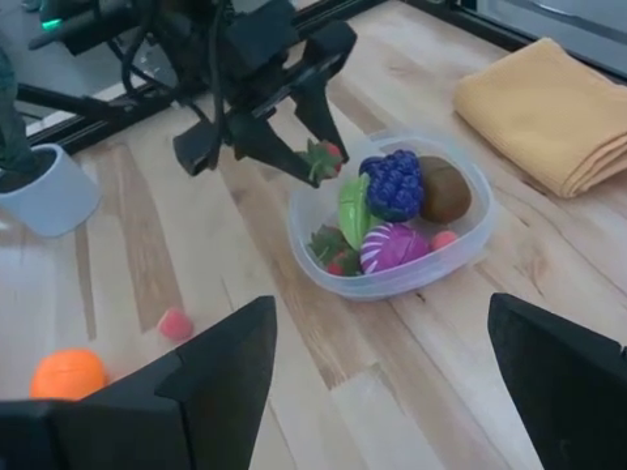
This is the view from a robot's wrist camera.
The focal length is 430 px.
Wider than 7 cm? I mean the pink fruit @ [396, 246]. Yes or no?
no
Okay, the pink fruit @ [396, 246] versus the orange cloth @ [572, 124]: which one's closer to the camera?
The pink fruit sits closer.
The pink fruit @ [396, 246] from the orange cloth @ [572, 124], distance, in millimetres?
I get 222 mm.
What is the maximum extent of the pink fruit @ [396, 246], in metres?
Maybe 0.051 m.
